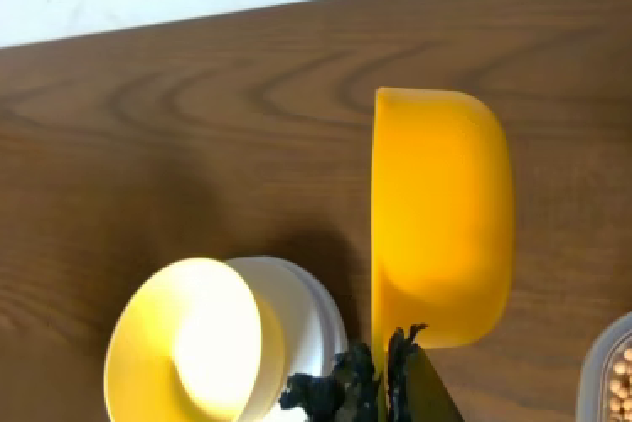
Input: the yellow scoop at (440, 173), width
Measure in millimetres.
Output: 30 millimetres.
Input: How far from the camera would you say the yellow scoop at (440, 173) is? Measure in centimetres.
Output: 11.0 centimetres.
